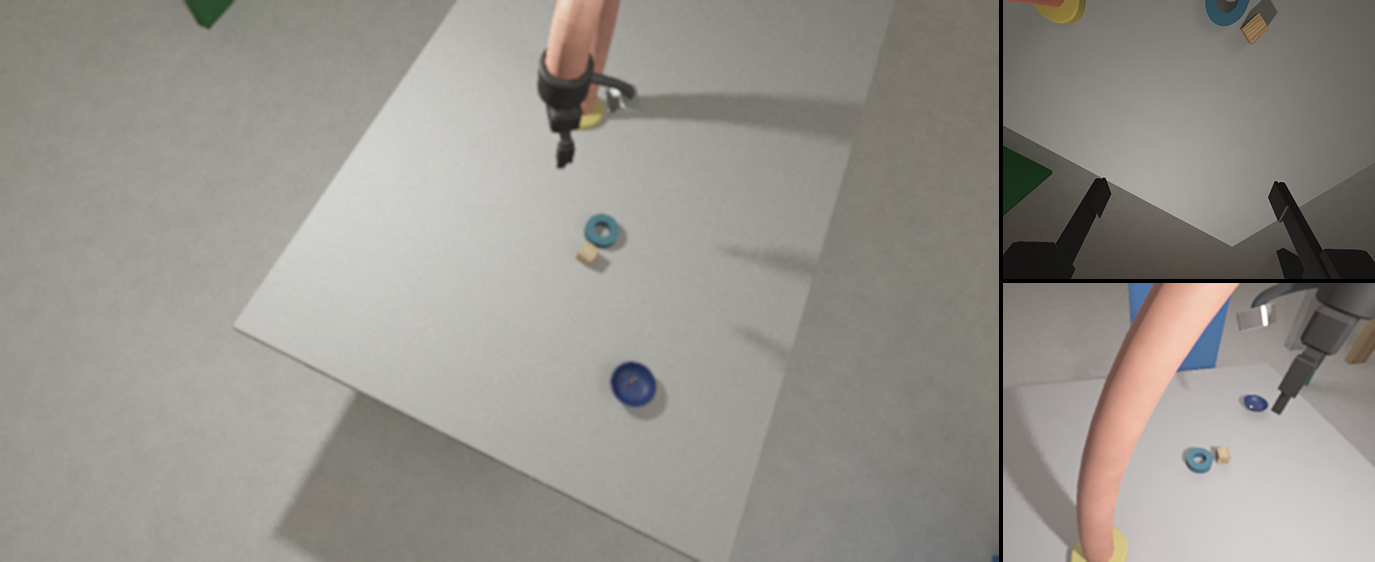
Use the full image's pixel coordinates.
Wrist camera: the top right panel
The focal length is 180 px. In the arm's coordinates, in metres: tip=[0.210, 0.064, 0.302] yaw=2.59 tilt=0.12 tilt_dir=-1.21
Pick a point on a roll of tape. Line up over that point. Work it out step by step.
Roll of tape: pixel (1226, 17)
Where the gripper would land: (1205, 79)
Error right in the image ≈ 0.027 m
Error up in the image ≈ 0.096 m
Image right, in the arm's axes = (cos(yaw), sin(yaw)) = (cos(2.59), sin(2.59)) = (-0.852, 0.524)
Image up, in the arm's axes = (-sin(yaw), cos(yaw)) = (-0.524, -0.852)
Move = error right × image right + error up × image up = 0.027 × (-0.852, 0.524) + 0.096 × (-0.524, -0.852) = (-0.073, -0.068) m
New position = tip + move = (0.210, 0.064) + (-0.073, -0.068) = (0.137, -0.004) m
Length of the move = √((-0.073)² + (-0.068)²) = 0.100 m
Lined up before the move (within 0.02 m)? 0.100 ≥ 0.02, so no
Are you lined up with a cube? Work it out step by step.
Cube: pixel (1254, 29)
Where the gripper would land: (1205, 79)
Error right in the image ≈ 0.070 m
Error up in the image ≈ 0.081 m
Image right, in the arm's axes = (cos(yaw), sin(yaw)) = (cos(2.59), sin(2.59)) = (-0.852, 0.524)
Image up, in the arm's axes = (-sin(yaw), cos(yaw)) = (-0.524, -0.852)
Move = error right × image right + error up × image up = 0.070 × (-0.852, 0.524) + 0.081 × (-0.524, -0.852) = (-0.102, -0.032) m
New position = tip + move = (0.210, 0.064) + (-0.102, -0.032) = (0.108, 0.032) m
Length of the move = √((-0.102)² + (-0.032)²) = 0.107 m
Lined up (within 0.02 m)? 0.107 ≥ 0.02, so no
